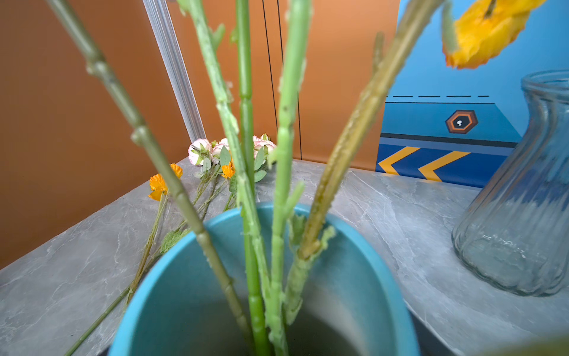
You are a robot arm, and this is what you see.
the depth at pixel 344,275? 2.8 in.
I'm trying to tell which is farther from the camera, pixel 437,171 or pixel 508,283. Pixel 437,171.
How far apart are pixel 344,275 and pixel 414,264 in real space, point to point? 11.1 in.
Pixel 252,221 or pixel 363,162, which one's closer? Pixel 252,221.
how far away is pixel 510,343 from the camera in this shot 8.0 in.
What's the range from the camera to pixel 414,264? 11.0 in.
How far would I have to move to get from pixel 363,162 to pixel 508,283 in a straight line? 12.6 in.
